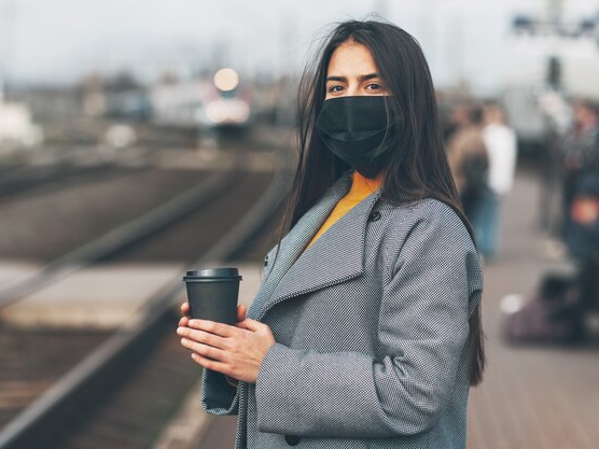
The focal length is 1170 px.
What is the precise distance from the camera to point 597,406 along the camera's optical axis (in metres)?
7.51

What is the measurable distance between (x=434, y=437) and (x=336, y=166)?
654 millimetres

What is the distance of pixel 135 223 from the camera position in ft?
69.6

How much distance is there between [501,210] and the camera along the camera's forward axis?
25262 mm

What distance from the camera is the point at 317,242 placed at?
2434 mm

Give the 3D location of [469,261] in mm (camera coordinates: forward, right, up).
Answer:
(2306, 333, -72)

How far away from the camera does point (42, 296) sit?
12.1 metres

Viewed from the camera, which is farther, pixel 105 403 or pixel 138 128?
pixel 138 128

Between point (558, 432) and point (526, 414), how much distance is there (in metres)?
0.50

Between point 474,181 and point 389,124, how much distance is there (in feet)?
38.9

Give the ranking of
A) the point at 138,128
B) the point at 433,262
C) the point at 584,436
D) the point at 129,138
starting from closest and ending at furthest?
the point at 433,262, the point at 584,436, the point at 129,138, the point at 138,128

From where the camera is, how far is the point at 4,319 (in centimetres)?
1109

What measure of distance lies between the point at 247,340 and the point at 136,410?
18.9 ft

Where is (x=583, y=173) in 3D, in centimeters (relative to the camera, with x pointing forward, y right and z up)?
(982, 237, 42)

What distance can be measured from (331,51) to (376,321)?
592 mm

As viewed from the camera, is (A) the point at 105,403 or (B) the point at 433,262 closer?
(B) the point at 433,262

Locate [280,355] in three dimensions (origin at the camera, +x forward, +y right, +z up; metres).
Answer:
(2.30, -0.04, -0.26)

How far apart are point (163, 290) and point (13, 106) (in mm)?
47022

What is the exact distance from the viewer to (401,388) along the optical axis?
220 cm

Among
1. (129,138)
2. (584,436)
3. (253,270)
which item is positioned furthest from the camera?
(129,138)

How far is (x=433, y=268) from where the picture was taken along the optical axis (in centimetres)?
223

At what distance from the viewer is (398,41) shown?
2.41m

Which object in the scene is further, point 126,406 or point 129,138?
point 129,138
